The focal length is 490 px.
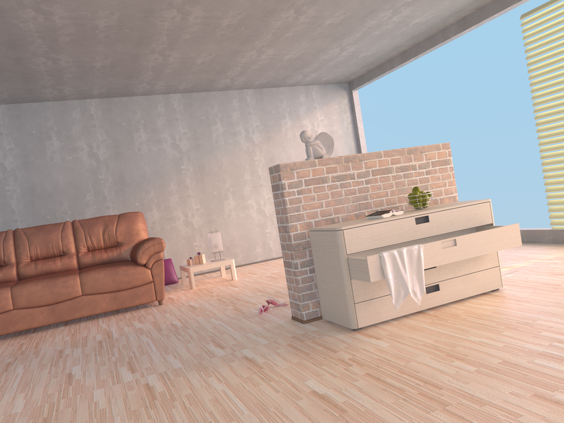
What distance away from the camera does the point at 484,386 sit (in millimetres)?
1853

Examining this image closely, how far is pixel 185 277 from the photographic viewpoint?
592 centimetres

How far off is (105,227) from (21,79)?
173 cm

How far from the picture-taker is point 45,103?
6.00 meters

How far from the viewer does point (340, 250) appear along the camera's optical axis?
282cm

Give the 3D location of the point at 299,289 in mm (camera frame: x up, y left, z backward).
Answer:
(-513, -117, -3191)

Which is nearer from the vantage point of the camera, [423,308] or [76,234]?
[423,308]

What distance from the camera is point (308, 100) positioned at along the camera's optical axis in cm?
735

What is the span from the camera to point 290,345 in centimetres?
277

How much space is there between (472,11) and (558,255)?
8.83 feet

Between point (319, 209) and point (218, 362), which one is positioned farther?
point (319, 209)

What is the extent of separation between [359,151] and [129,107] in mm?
3452

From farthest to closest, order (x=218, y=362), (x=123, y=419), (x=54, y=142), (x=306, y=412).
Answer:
1. (x=54, y=142)
2. (x=218, y=362)
3. (x=123, y=419)
4. (x=306, y=412)

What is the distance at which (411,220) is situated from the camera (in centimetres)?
299

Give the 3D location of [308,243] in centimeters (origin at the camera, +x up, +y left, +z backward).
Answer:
(-21, -17, -323)

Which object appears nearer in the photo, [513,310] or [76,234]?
[513,310]

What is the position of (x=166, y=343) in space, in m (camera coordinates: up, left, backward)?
(-0.88, 0.77, -3.24)

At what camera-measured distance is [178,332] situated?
11.4ft

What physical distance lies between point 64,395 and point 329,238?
1.66 meters

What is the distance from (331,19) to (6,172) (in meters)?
4.15

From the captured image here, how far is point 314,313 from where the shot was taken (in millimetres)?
3223

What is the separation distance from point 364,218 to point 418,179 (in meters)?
0.63

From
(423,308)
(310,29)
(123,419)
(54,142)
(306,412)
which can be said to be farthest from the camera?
(54,142)
